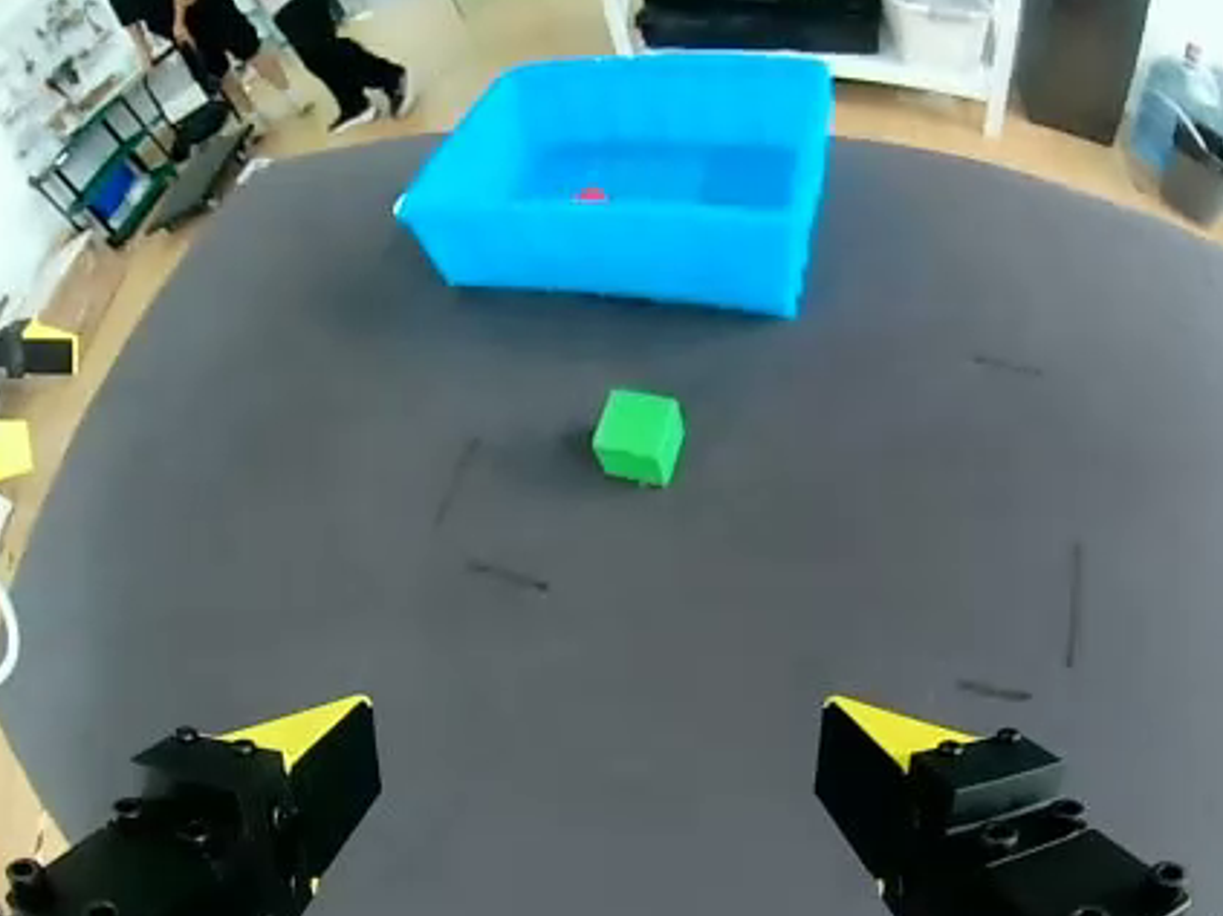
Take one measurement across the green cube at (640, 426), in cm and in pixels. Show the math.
Physical size ≈ 4.1 cm
Endpoints: (627, 480), (650, 390)
Size in pixels = sqrt((650 - 627)^2 + (480 - 390)^2) = 93 px
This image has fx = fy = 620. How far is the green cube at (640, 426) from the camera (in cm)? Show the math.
Depth = focal length * physical size / size in pixels = 620 * 4.1 / 93 = 27.3 cm
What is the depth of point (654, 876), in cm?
21.0
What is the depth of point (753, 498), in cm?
26.7
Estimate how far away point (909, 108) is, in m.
1.36
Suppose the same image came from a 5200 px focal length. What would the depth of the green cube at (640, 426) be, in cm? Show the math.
Depth = focal length * physical size / size in pixels = 5200 * 4.1 / 93 = 229.2 cm
